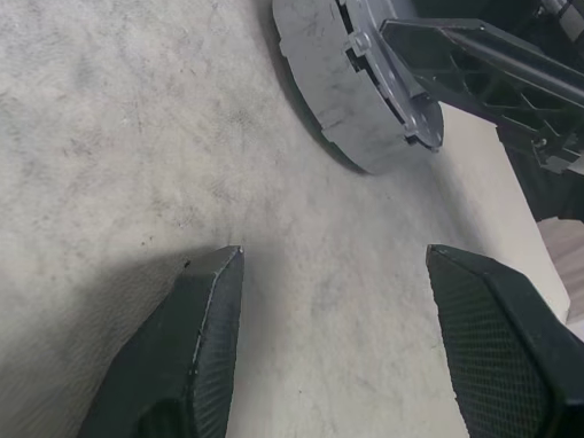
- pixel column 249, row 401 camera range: 0.103m
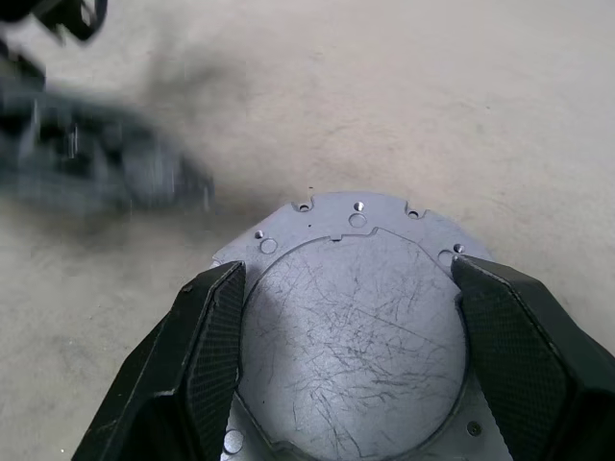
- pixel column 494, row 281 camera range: 0.078m
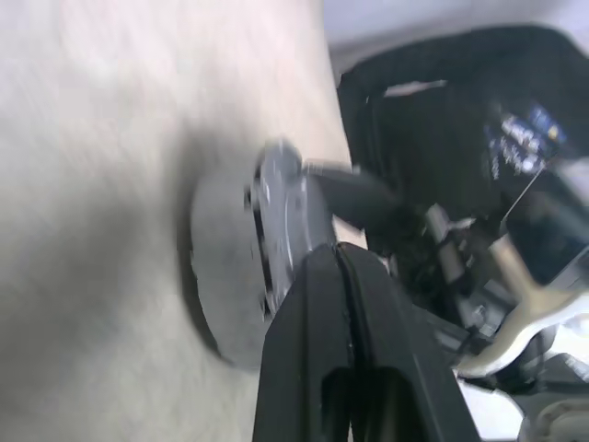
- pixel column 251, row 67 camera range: 0.239m
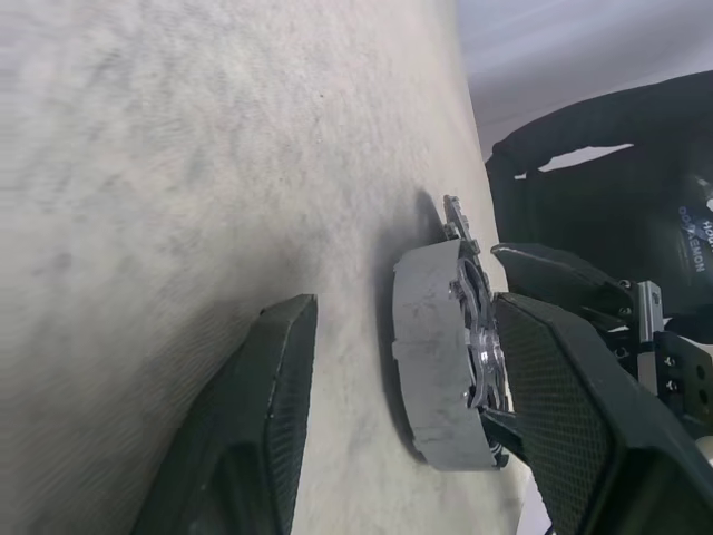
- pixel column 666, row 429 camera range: 0.060m
